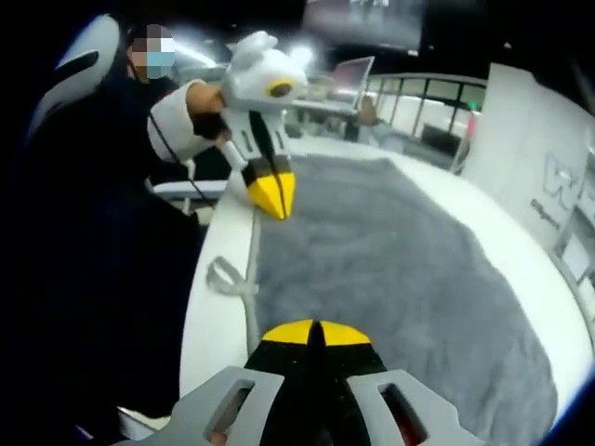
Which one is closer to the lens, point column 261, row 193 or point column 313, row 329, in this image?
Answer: Point column 313, row 329
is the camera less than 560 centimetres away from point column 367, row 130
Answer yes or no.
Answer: Yes
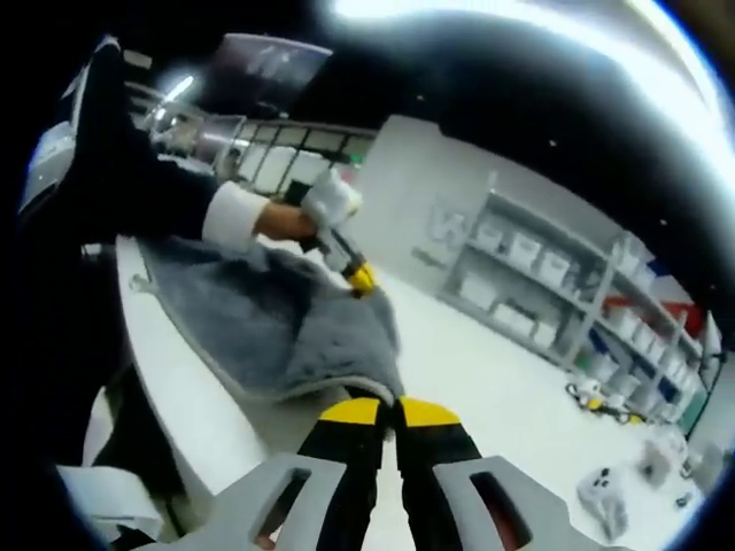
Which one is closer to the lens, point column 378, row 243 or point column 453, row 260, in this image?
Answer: Point column 453, row 260
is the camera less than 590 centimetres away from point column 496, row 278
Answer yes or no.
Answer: Yes
